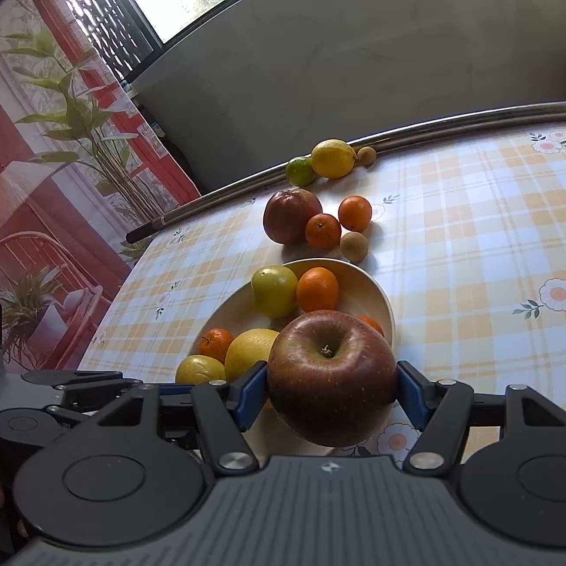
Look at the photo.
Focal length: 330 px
**What does the red apple at [331, 368] measure across?
[A] 8.7 centimetres [B] 5.2 centimetres**
[B]

**From the camera, how far is the small brown fruit at [353, 244]?
[A] 30.3 centimetres [B] 44.9 centimetres**
[A]

**How far away from the viewer does the lemon at [333, 158] sit?
[A] 71.4 centimetres [B] 41.5 centimetres**
[B]

**Roughly how far is the small brown fruit at [353, 244] from the red apple at [331, 368] in the actual scene?
[A] 32.8 centimetres [B] 86.7 centimetres [C] 20.2 centimetres [D] 53.4 centimetres**
[C]

